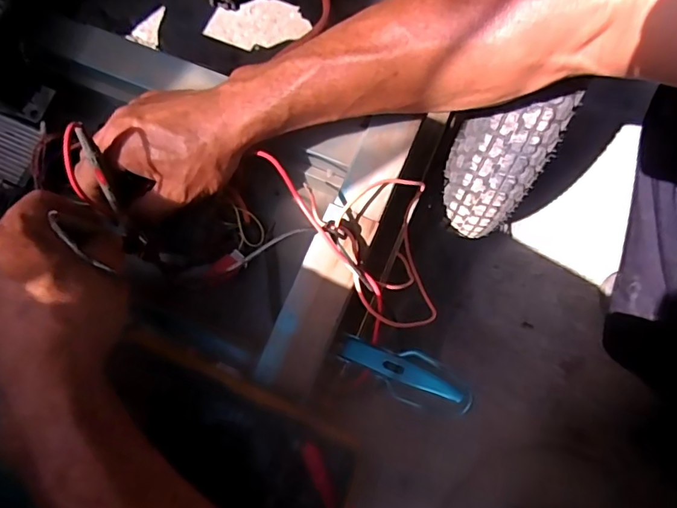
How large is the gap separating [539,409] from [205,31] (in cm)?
82.3

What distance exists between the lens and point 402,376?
0.366 meters

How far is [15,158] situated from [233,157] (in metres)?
0.217

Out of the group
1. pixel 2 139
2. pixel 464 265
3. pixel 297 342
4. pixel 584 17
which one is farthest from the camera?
pixel 464 265

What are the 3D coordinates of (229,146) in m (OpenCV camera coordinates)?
(-0.078, -0.077, 0.342)

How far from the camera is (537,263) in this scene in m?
0.673

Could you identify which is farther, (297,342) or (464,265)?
(464,265)

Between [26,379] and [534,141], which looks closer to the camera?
[26,379]

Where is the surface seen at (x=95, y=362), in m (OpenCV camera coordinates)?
(-0.123, 0.055, 0.241)

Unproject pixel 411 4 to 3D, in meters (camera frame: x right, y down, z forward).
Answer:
(0.045, -0.155, 0.295)

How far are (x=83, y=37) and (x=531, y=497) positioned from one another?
0.686 m

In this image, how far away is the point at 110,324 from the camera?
10.18 inches

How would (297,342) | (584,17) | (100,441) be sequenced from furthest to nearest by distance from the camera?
(297,342) > (584,17) > (100,441)

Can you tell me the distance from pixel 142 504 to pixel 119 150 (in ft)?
0.766

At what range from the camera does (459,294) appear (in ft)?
2.185

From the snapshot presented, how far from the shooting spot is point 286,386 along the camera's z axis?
352 mm

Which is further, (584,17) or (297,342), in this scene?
(297,342)

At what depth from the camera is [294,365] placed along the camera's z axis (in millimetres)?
358

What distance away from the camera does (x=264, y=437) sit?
12.11 inches

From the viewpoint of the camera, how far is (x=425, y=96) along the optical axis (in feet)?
1.063

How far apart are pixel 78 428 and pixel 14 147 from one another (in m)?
0.323

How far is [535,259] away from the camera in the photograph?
2.219 feet

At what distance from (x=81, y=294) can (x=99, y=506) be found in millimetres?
105
